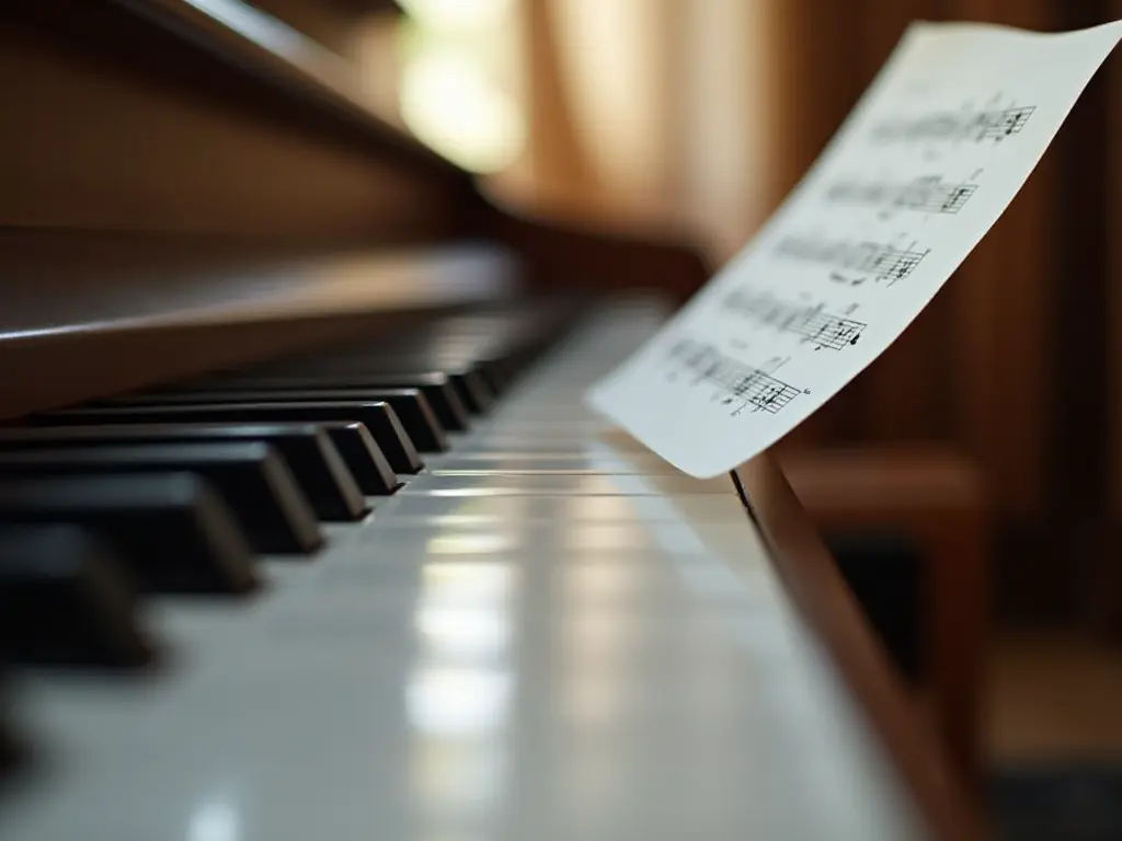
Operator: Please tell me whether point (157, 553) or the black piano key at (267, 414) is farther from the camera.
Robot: the black piano key at (267, 414)
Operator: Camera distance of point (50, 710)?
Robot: 32.6 cm
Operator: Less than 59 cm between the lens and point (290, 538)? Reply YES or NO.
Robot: YES
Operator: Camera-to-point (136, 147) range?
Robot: 59.7 cm
